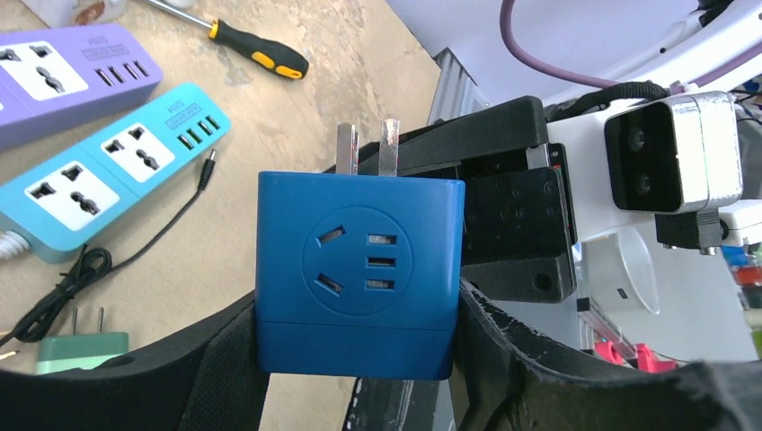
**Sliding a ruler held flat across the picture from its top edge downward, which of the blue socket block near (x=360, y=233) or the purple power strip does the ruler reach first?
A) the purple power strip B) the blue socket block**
A

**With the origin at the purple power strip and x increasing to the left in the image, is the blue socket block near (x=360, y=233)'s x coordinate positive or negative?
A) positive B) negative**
B

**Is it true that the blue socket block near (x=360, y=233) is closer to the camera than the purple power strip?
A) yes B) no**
A

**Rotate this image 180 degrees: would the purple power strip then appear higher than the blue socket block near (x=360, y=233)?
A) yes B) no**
B

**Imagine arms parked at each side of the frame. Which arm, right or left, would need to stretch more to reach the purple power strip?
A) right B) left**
A

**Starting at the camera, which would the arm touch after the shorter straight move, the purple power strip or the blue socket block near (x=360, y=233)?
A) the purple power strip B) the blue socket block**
B

